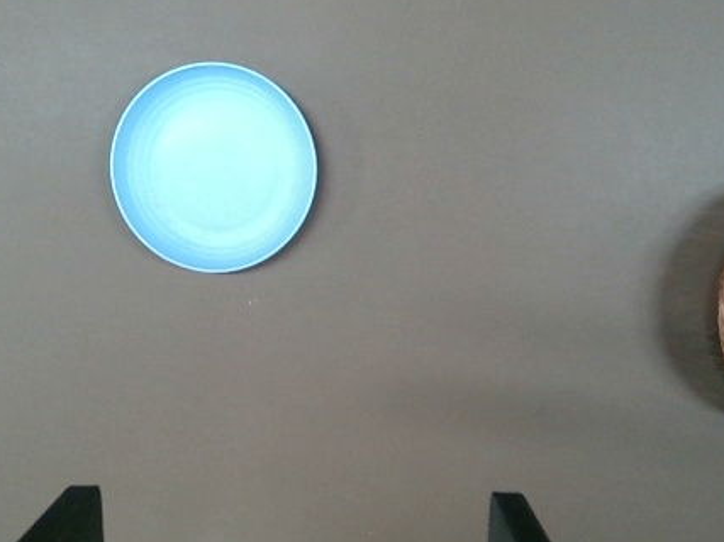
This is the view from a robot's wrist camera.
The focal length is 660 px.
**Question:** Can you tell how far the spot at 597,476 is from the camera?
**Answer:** about 69.5 cm

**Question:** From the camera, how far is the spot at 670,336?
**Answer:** about 67.7 cm

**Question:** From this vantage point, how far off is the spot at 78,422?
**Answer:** about 68.4 cm

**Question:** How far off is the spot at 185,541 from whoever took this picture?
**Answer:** about 70.2 cm

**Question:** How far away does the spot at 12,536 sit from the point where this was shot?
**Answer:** about 70.0 cm

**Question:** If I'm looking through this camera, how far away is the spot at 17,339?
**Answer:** about 67.2 cm

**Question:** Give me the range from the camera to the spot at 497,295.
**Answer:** about 67.0 cm

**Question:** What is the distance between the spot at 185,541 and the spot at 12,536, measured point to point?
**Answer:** about 19.2 cm

